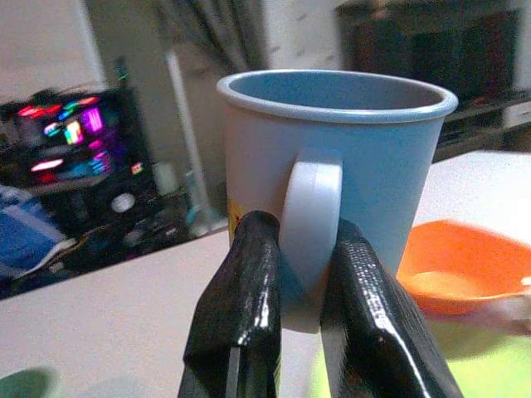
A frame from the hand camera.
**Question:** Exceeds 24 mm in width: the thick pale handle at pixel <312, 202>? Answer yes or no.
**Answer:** no

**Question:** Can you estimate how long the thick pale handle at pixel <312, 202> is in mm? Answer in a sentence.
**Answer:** At full length, the thick pale handle at pixel <312, 202> measures close to 46 mm.

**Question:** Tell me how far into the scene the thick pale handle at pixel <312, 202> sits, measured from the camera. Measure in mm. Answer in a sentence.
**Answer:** Relative to the camera, the thick pale handle at pixel <312, 202> sits at a depth of 75 mm.

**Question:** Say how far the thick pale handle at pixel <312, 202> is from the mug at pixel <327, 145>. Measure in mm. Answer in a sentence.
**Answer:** The direct distance between the thick pale handle at pixel <312, 202> and the mug at pixel <327, 145> works out to 22 mm.

